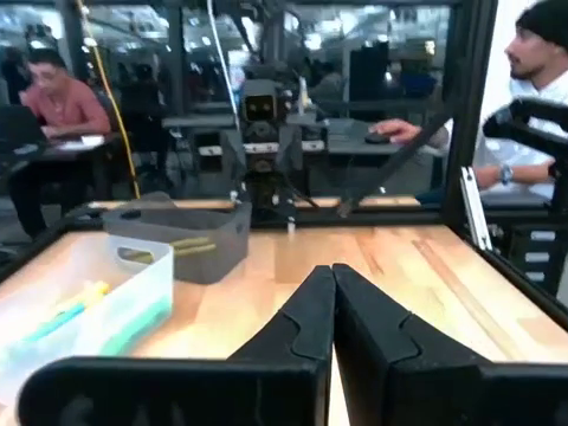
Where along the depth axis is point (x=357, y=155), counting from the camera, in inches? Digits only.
47.3
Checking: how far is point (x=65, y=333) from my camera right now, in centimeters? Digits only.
31.4
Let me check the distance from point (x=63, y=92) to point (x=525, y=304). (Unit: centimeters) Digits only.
237.2
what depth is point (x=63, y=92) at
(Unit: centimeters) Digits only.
211.8
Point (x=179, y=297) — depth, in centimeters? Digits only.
50.0
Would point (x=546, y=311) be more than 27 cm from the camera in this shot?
Yes
